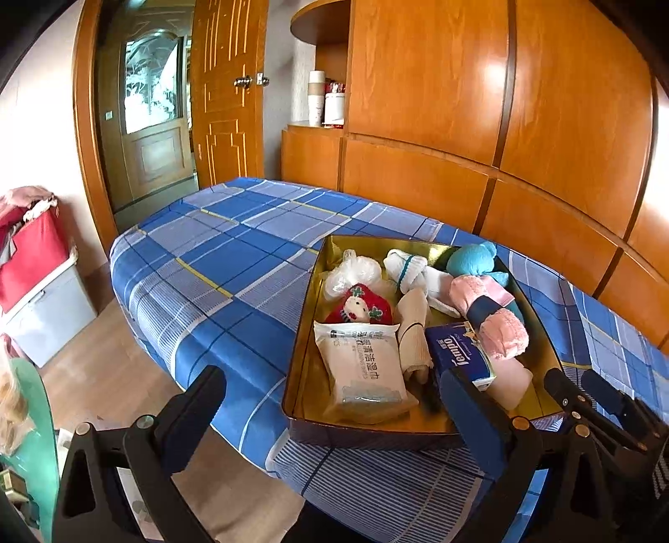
Does the photo show a pink towel roll? Write 1 for yes and 0 for no. 1
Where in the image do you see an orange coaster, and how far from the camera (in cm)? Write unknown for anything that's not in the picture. unknown
The red doll at pixel (360, 307) and the spot at (477, 227): which is further from the camera? Write unknown for anything that's not in the picture. Depth comparison of the red doll at pixel (360, 307) and the spot at (477, 227): the farther is the spot at (477, 227).
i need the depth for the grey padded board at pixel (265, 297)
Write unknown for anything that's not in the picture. unknown
